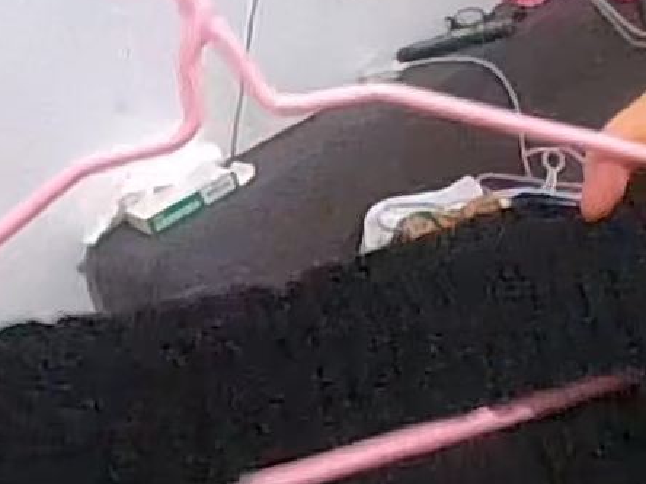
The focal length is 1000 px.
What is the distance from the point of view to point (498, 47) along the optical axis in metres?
1.56

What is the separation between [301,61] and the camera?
1.49m

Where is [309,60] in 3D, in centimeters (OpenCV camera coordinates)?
(-1.7, -27.2, 149.5)

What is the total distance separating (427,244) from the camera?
4.260 feet

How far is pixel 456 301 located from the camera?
1328 millimetres

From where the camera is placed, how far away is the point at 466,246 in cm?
130.6

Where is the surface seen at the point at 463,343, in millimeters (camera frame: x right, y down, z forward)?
(187, 133, 1311)

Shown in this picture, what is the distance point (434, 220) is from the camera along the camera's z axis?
132.7cm

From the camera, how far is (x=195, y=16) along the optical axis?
281mm

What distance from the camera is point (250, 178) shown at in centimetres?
133.0

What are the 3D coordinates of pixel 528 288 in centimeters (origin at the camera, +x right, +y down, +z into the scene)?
(26.9, 6.1, 128.1)

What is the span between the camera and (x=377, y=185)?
4.558 feet
